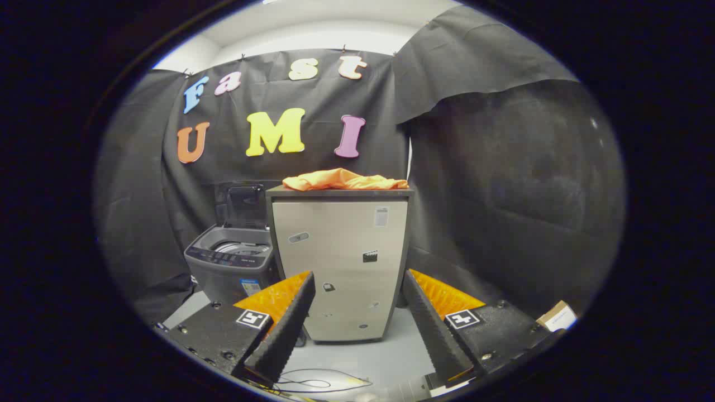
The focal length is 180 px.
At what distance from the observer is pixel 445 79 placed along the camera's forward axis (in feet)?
1.55

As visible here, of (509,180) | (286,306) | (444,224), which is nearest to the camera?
(286,306)

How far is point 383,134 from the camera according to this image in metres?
1.00

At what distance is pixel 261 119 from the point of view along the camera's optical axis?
0.84 meters

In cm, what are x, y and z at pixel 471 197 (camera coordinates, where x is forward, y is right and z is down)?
(60.5, 41.9, -2.6)

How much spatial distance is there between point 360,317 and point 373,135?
1.07 m

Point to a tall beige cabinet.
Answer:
(341, 262)

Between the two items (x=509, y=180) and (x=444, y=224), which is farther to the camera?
(x=444, y=224)

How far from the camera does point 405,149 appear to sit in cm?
101.1

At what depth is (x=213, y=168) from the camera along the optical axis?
844 millimetres

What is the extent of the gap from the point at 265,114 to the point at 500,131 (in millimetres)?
1180

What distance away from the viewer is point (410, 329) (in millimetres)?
668

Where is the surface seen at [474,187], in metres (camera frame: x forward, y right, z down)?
(0.579, 0.420, -0.068)

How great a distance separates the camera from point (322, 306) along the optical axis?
49.7 centimetres

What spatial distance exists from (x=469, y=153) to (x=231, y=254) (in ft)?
3.26

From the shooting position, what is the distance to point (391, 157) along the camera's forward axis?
3.378 ft

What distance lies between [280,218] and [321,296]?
31.4 centimetres
